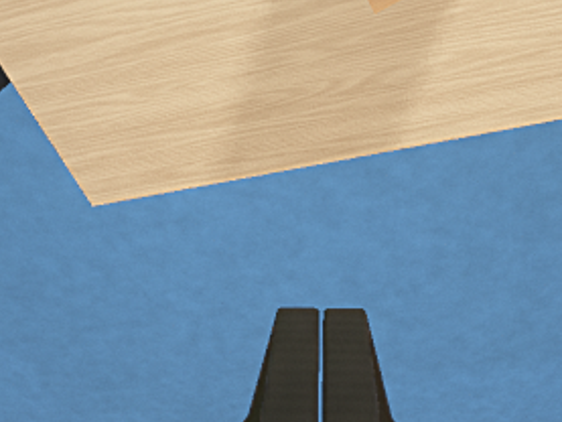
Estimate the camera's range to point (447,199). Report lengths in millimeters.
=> Estimated at 1398 mm.
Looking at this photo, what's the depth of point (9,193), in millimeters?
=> The depth is 1472 mm.
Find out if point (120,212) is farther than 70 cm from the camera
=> yes
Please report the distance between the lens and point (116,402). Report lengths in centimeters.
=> That's 217.9 cm.
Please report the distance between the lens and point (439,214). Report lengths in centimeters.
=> 143.4 cm from the camera.
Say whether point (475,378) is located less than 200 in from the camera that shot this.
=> yes
